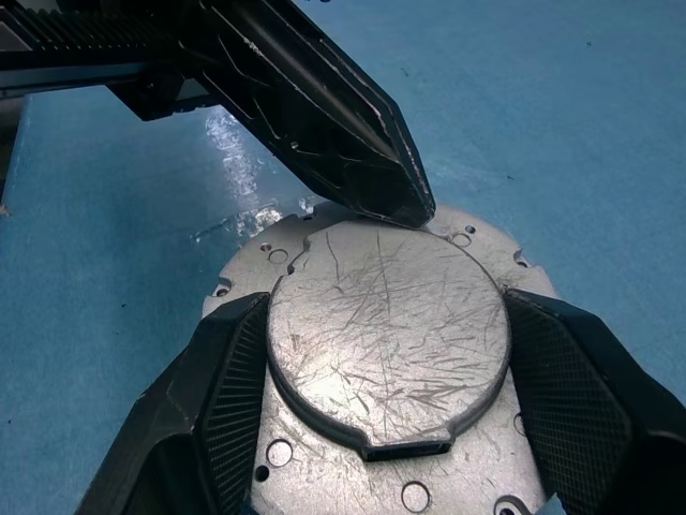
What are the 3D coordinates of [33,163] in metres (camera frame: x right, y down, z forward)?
(-0.149, -0.046, 0.206)

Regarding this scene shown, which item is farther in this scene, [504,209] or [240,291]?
[504,209]

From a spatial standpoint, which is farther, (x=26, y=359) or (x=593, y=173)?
(x=593, y=173)

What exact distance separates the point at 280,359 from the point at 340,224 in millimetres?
41

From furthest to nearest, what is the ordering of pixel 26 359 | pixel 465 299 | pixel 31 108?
pixel 31 108 > pixel 26 359 > pixel 465 299

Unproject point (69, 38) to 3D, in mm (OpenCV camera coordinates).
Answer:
(-54, -44, 85)

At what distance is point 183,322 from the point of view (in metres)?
0.148

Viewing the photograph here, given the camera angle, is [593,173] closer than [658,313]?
No

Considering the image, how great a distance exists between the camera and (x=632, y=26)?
0.910 ft

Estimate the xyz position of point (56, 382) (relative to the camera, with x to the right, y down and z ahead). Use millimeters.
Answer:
(-92, 41, 137)

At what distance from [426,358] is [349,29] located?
26.1 cm

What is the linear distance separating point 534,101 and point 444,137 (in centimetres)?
6.3

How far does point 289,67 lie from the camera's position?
0.093 metres

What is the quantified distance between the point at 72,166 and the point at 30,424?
125 mm

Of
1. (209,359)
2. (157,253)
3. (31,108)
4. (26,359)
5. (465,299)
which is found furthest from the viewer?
(31,108)

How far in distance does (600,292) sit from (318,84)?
0.422 ft

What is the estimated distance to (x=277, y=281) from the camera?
102 millimetres

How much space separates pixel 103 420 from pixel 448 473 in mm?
108

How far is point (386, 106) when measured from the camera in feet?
0.323

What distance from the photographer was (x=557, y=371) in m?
0.076

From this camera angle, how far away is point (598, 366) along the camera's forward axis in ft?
0.219

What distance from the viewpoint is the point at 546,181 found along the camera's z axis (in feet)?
0.624

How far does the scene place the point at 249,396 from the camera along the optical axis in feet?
0.263
